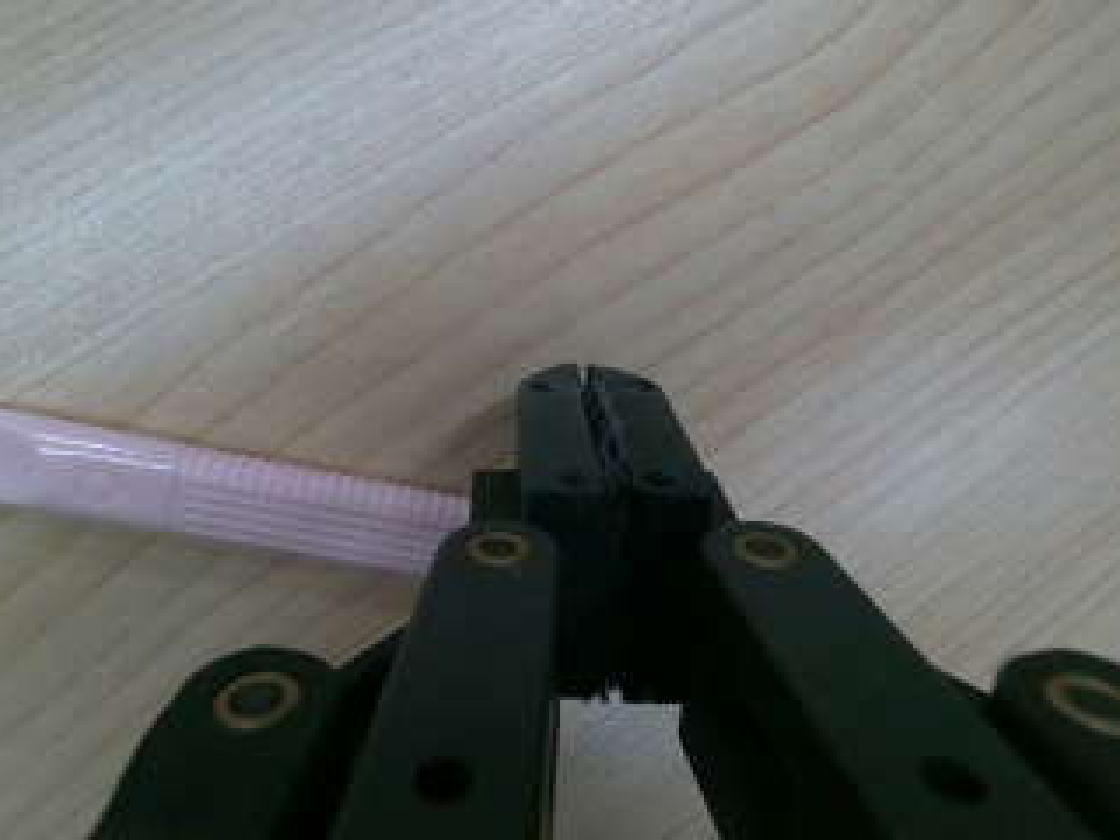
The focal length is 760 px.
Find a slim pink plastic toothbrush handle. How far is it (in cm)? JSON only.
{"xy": [117, 481], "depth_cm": 10.3}
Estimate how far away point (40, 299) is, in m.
0.10
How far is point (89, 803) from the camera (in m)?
0.11
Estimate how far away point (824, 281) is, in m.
0.12
